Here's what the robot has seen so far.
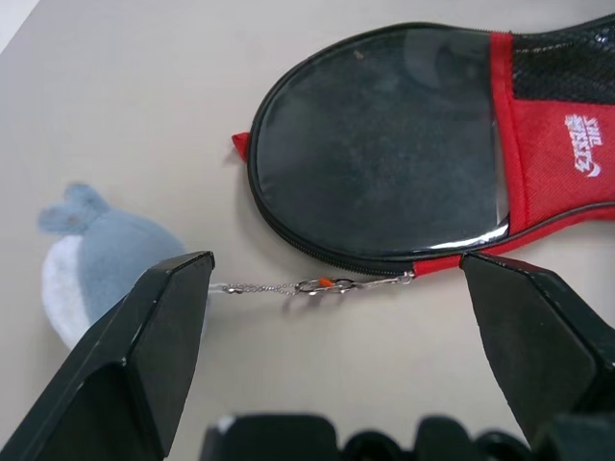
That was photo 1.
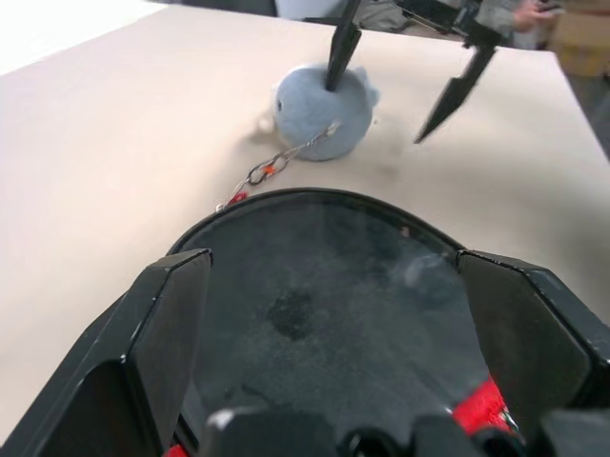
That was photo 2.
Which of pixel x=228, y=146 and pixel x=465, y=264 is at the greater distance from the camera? Pixel x=228, y=146
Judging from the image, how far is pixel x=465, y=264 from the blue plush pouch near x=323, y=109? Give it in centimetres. 21.2cm
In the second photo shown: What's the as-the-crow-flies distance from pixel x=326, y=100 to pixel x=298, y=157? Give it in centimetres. 5.0cm
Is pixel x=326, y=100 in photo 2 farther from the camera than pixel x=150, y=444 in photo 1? Yes
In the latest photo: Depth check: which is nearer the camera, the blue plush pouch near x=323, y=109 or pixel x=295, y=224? Pixel x=295, y=224
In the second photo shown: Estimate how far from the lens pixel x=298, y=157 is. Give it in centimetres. 30.6cm
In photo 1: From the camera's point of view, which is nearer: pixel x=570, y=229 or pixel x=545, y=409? Pixel x=545, y=409
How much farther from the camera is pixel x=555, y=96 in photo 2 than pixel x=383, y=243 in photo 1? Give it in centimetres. 20.9cm
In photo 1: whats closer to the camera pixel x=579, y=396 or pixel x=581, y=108 Pixel x=579, y=396
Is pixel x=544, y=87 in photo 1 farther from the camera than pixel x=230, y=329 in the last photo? Yes
